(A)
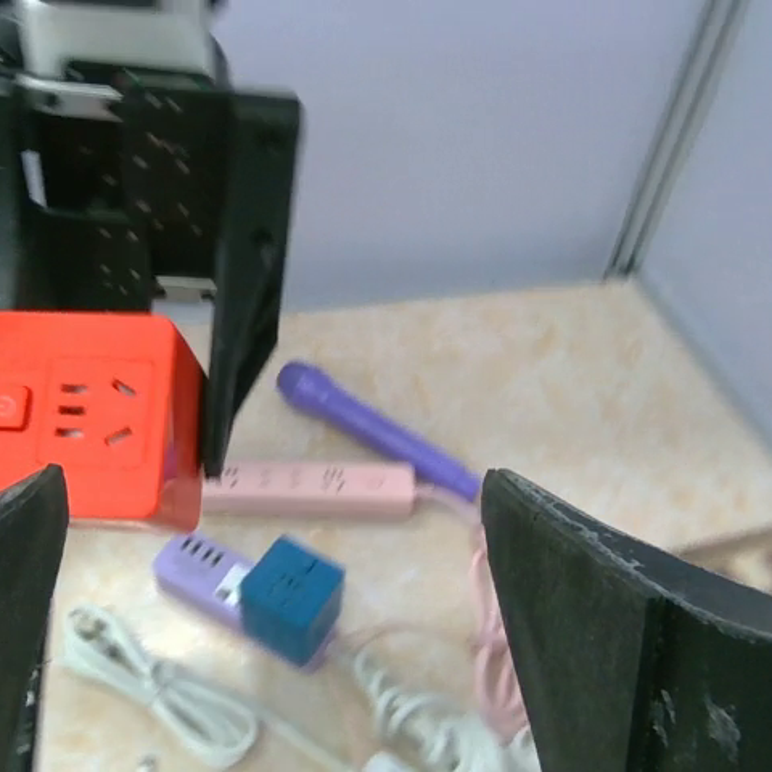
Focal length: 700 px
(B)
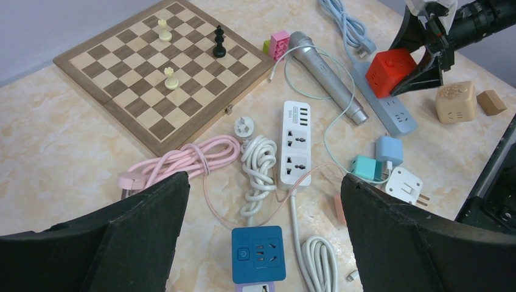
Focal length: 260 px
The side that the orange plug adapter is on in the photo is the right.
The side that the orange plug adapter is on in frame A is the left.
